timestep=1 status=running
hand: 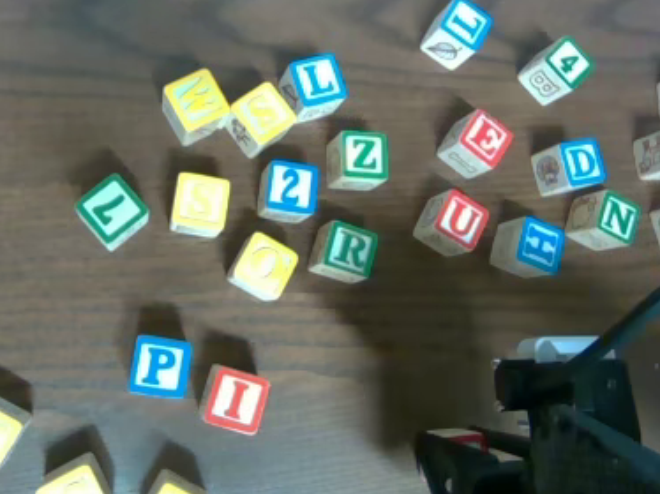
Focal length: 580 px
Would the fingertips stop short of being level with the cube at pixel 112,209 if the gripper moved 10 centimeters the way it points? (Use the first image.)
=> Yep.
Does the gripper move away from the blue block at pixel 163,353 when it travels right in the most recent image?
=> Yep.
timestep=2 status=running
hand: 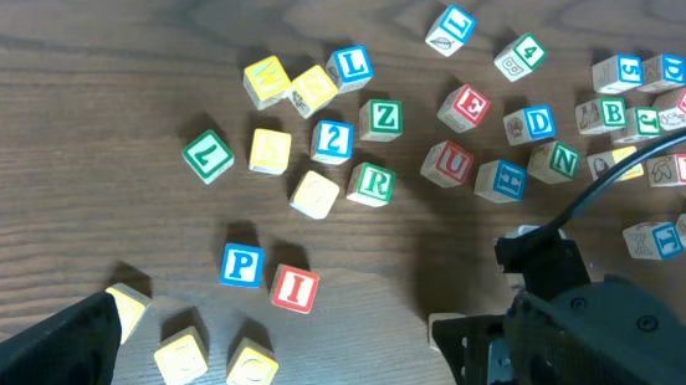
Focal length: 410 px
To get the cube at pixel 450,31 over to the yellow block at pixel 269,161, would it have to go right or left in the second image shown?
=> Left.
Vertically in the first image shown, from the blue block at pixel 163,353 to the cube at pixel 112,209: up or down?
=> Up.
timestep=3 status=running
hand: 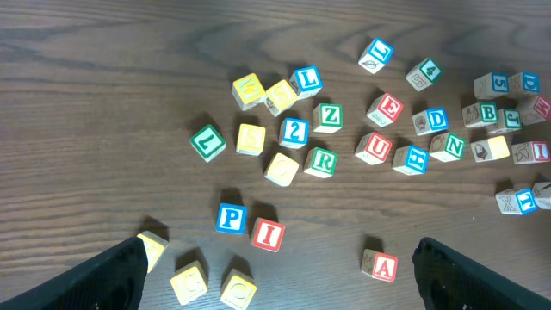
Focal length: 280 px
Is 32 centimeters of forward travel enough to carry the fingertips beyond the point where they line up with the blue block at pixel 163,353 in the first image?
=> Yep.
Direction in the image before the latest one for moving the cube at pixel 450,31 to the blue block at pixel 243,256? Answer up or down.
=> Down.
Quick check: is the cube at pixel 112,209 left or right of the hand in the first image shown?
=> Left.
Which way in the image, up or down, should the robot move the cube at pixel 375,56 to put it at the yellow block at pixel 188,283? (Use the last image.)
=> Down.
